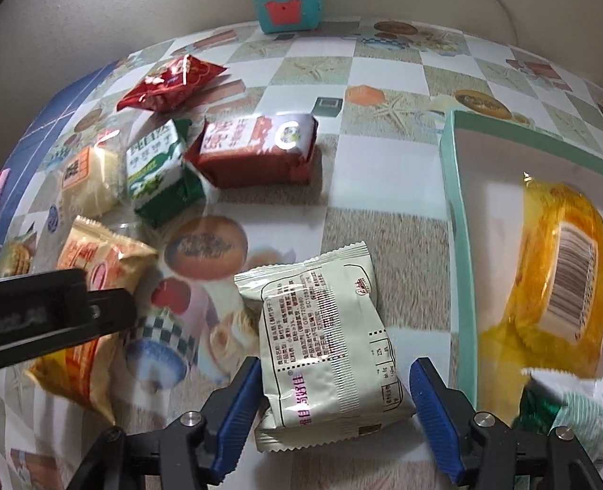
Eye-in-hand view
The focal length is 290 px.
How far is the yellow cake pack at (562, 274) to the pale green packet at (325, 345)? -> 10.0 centimeters.
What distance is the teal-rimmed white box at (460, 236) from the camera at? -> 11.8 centimeters.
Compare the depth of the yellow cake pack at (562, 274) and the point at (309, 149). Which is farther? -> The point at (309, 149).
